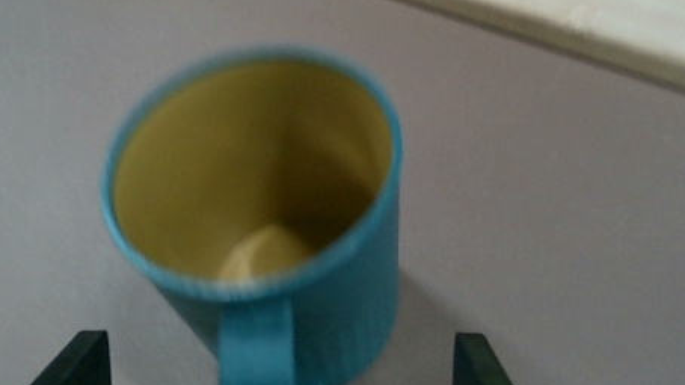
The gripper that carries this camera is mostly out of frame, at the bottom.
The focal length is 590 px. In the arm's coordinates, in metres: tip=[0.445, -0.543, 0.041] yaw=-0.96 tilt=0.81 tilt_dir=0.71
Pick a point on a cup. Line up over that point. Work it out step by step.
Cup: pixel (261, 215)
Going straight down, the gripper lands at: (281, 366)
Error right in the image ≈ -0.015 m
Error up in the image ≈ 0.074 m
Image right, in the arm's axes = (cos(yaw), sin(yaw)) = (cos(-0.96), sin(-0.96)) = (0.574, -0.819)
Image up, in the arm's axes = (-sin(yaw), cos(yaw)) = (0.819, 0.574)
Move = error right × image right + error up × image up = -0.015 × (0.574, -0.819) + 0.074 × (0.819, 0.574) = (0.052, 0.055) m
Goal = tip + move = (0.445, -0.543) + (0.052, 0.055) = (0.497, -0.488) m
Distance to move = √(0.052² + 0.055²) = 0.076 m
Lined up before moving (within 0.02 m)? 0.076 ≥ 0.02, so no
